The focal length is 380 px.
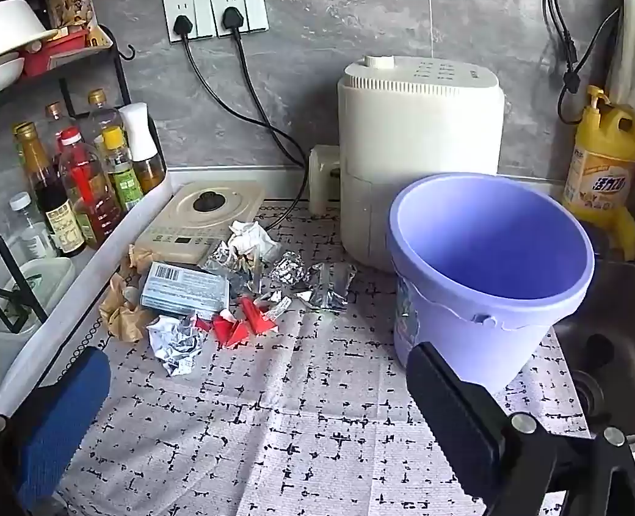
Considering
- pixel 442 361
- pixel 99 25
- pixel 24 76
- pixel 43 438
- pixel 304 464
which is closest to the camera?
pixel 43 438

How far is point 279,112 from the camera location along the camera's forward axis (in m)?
0.607

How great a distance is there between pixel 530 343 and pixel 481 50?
1.498 ft

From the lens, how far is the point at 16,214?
1.616ft

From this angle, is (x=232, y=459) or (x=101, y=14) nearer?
(x=232, y=459)

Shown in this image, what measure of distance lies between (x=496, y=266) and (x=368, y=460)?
0.251 metres

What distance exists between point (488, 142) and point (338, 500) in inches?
14.96

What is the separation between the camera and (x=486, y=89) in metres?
0.337

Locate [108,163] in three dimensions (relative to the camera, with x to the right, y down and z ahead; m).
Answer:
(-0.362, -0.166, 0.570)

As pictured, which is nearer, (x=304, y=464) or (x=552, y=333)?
(x=304, y=464)

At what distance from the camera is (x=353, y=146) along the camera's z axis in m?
0.419

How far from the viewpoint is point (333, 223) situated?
2.006ft

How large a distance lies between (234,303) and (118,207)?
0.299m

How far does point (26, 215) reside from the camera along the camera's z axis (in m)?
0.499

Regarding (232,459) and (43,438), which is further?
(232,459)

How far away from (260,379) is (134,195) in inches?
16.86

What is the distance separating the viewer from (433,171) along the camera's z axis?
0.388 meters

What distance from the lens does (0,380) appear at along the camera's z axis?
0.343m

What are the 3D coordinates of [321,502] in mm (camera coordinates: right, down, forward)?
(12, 212, 277)

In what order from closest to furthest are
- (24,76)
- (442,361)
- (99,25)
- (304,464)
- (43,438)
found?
1. (43,438)
2. (442,361)
3. (304,464)
4. (24,76)
5. (99,25)

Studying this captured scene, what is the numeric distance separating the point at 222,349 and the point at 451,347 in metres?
0.255

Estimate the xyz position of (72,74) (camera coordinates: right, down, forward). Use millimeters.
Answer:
(-477, -369, 567)

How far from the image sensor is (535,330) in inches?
9.99
